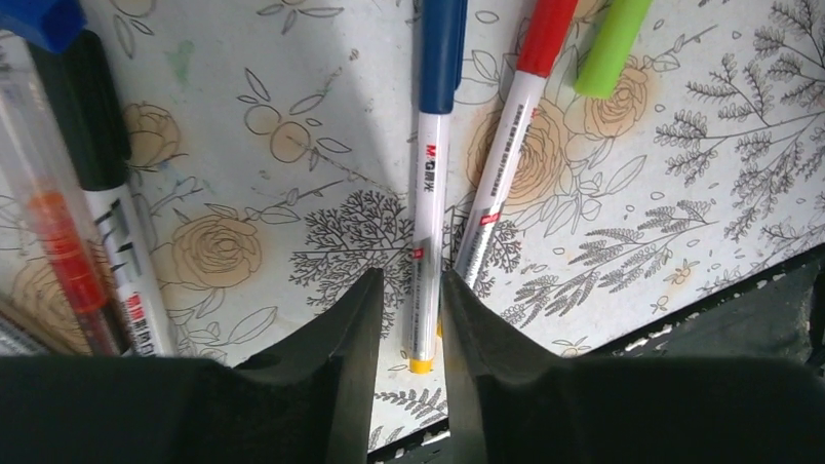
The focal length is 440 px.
Q1. Which way, left or right, should the view swing so the shot moves off the green pen cap seen at x=629, y=7 and onto the blue cap seen at x=439, y=74?
A1. left

Q2. Rotate the picture 270 degrees clockwise. Does the green pen cap seen at x=629, y=7 end up above or below the blue cap seen at x=439, y=74?
A2. above

